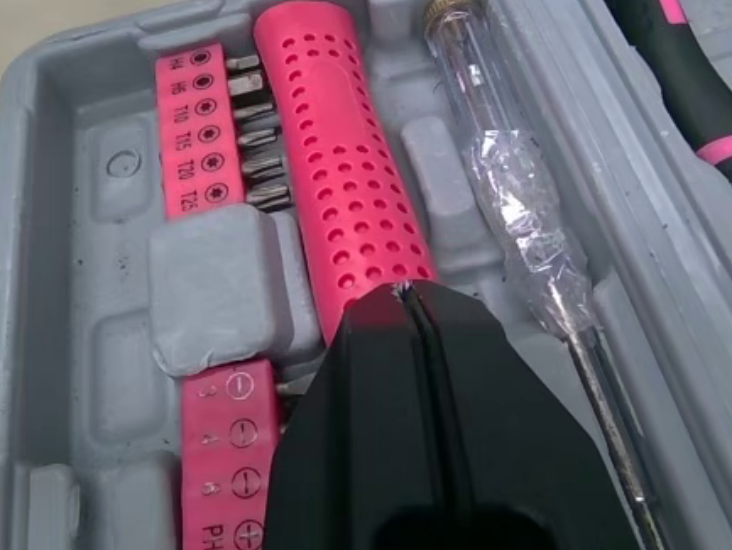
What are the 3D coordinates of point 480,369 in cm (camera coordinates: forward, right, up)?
(7.4, 1.2, -1.0)

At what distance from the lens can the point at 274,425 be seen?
0.108 metres

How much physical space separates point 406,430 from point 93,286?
0.295 feet

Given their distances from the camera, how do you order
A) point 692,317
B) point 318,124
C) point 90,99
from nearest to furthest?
point 692,317, point 318,124, point 90,99

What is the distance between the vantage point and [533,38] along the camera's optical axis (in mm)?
139

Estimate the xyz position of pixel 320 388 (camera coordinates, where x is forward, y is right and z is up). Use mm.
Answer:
(83, -6, -14)

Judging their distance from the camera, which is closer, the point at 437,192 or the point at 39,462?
the point at 39,462

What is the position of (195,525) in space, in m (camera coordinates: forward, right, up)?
(0.102, -0.026, -0.038)

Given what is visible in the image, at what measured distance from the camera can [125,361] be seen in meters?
0.125

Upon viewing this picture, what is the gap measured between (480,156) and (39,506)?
0.325 feet

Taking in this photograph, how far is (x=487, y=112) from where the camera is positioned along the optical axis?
0.449 ft

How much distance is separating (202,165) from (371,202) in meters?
0.037

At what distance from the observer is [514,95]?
138 mm

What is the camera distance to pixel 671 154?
0.123 m

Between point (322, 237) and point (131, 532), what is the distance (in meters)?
0.058

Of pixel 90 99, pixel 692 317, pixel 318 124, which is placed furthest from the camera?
pixel 90 99

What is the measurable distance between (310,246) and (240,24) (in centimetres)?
6.2

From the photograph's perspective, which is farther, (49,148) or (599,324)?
(49,148)

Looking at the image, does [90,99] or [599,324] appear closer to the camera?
[599,324]

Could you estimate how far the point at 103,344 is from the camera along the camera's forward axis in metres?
0.127

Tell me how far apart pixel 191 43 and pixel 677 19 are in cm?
10.5

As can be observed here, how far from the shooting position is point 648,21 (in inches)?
5.50

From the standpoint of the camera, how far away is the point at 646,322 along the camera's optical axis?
0.364 ft
